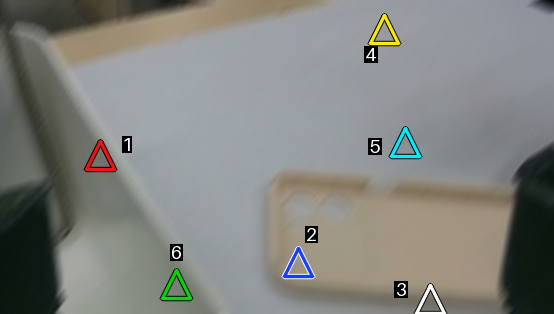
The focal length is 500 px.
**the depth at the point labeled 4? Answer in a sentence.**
The distance between the lens and the point labeled 4 is 506 mm.

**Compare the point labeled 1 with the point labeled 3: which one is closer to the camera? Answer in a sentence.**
In the comparison between the point labeled 1 and the point labeled 3, the closer to the camera is the point labeled 1.

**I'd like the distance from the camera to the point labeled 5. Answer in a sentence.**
The point labeled 5 appears at a camera distance of 364 mm.

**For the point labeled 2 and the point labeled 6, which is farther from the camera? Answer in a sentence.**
Of the point labeled 2 and the point labeled 6, the more distant from the viewpoint is the point labeled 2.

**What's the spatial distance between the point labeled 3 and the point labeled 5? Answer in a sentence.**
From the point labeled 3 to the point labeled 5 it is 135 mm.

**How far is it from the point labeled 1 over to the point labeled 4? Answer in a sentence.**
The point labeled 1 and the point labeled 4 are 385 mm apart.

